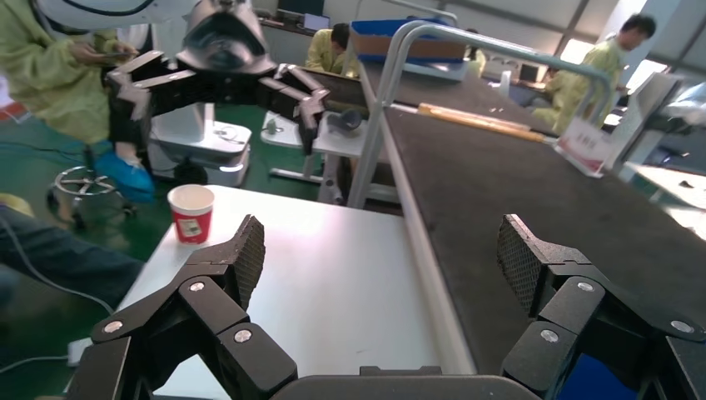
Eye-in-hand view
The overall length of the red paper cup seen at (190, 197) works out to 11.6 centimeters.
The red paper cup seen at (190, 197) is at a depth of 70.7 centimeters.
